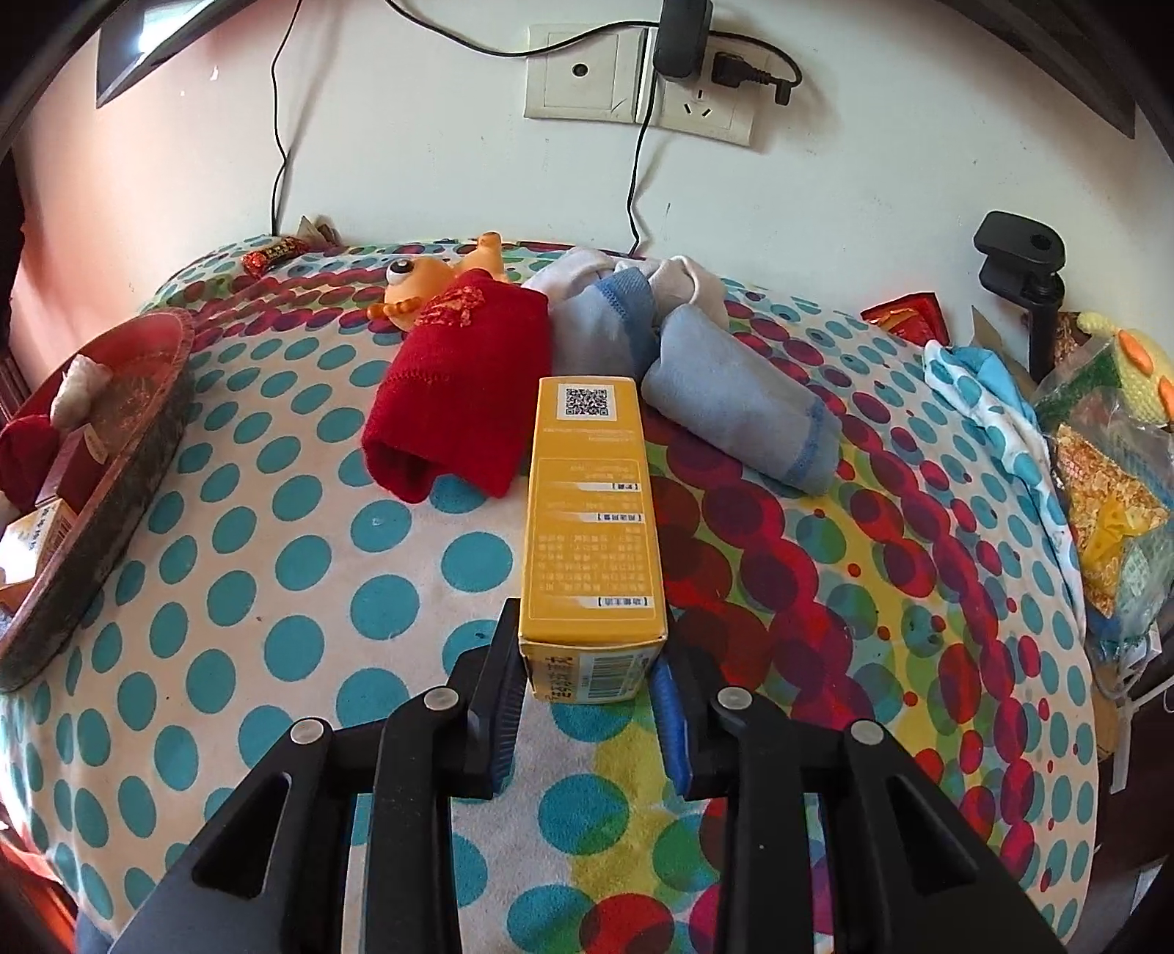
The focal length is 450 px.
Question: From the camera's view, does the long yellow box @ column 591, row 514 sit to the right or to the left of the polka-dot cloth @ column 309, row 558? Format: JSON
Answer: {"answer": "right"}

Question: Is the long yellow box @ column 591, row 514 supposed to come closer to the camera or go farther from the camera to get to the orange toy? Format: JSON
Answer: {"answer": "farther"}

Question: To get the red sock onto the polka-dot cloth @ column 309, row 558, is the required image direction down or up? Format: JSON
Answer: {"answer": "down"}

Question: Going by the picture alone, is the long yellow box @ column 591, row 514 up or down from the orange toy? One word. Format: JSON
Answer: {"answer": "down"}

Question: With fingers that open to 70 millimeters, is the long yellow box @ column 591, row 514 too wide for the gripper to close around it? Format: JSON
Answer: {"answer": false}

